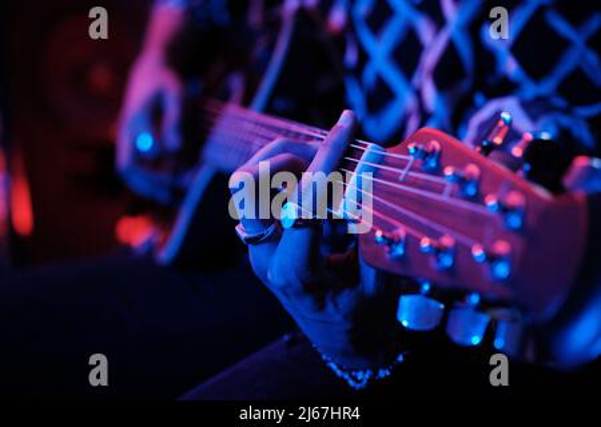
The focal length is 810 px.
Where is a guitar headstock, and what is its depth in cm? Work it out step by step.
Pixel: (472, 224)
Endpoints: (373, 184), (576, 267)
Span in pixels = sqrt((576 - 373)^2 + (267 - 184)^2) = 219 px
True span ≈ 12.4 cm
Depth = focal length * true span / span in pixels = 810 * 12.4 / 219 = 45.9 cm
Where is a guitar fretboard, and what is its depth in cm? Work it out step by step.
Pixel: (246, 134)
Endpoints: (207, 138), (326, 131)
Span in pixels = sqrt((326 - 207)^2 + (138 - 131)^2) = 119 px
True span ≈ 12.6 cm
Depth = focal length * true span / span in pixels = 810 * 12.6 / 119 = 85.8 cm
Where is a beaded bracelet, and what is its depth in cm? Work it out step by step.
Pixel: (361, 374)
Endpoints: (326, 364), (402, 362)
Span in pixels = sqrt((402 - 326)^2 + (364 - 362)^2) = 76 px
True span ≈ 6.0 cm
Depth = focal length * true span / span in pixels = 810 * 6.0 / 76 = 63.9 cm
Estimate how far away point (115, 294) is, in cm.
85.8
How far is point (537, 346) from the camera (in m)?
0.425
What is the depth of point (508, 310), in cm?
44.3
